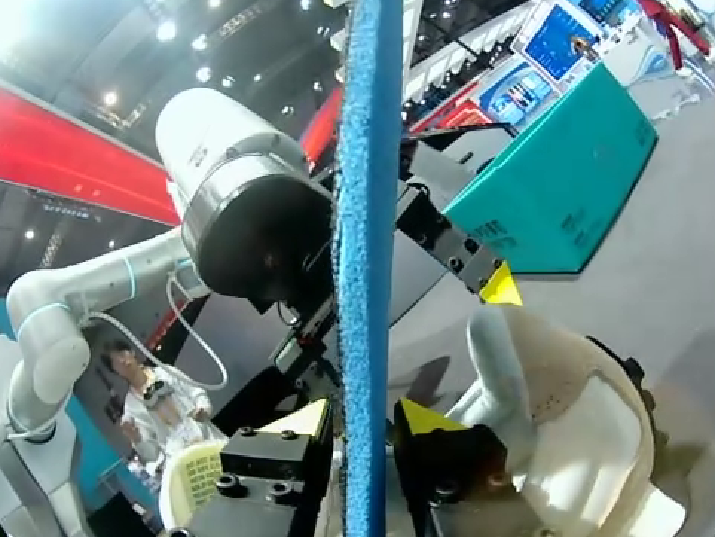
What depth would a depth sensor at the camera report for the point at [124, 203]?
15.4 feet
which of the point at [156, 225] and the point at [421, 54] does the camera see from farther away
the point at [421, 54]
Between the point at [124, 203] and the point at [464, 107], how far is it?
24.3 feet
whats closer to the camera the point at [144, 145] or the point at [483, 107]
the point at [144, 145]
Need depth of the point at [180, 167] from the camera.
0.7 feet
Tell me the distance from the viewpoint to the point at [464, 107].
20.7 feet
